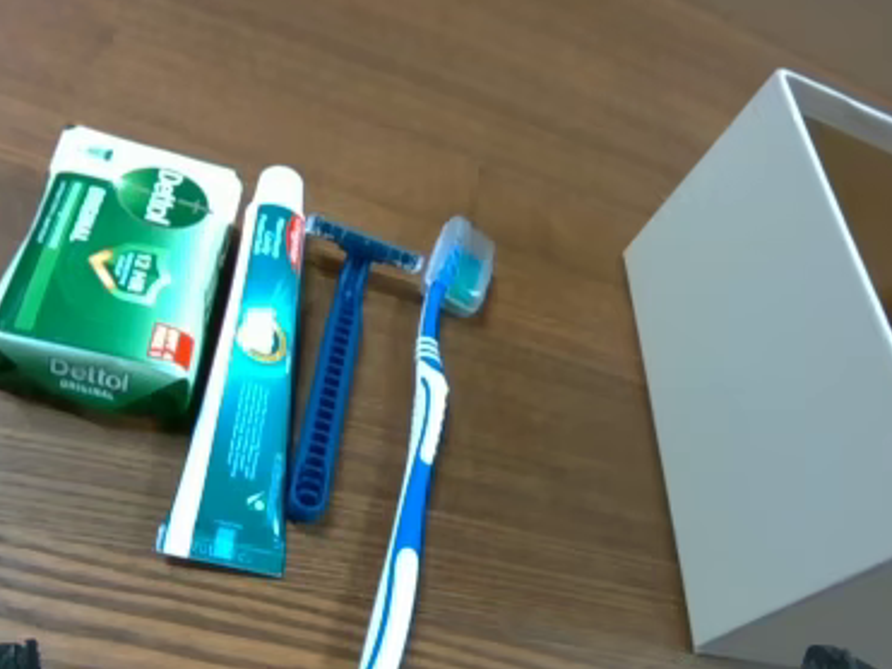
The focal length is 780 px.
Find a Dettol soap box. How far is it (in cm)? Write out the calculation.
Location: (92, 323)
Opposite edges: (17, 250), (209, 304)
Span in the image = sqrt((209 - 17)^2 + (304 - 250)^2) = 199 px
Real span ≈ 5.2 cm
Distance = focal length * real span / span in the image = 780 * 5.2 / 199 = 20.4 cm
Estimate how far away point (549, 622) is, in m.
0.242
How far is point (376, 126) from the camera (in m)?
0.344
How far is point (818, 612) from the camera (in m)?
0.226
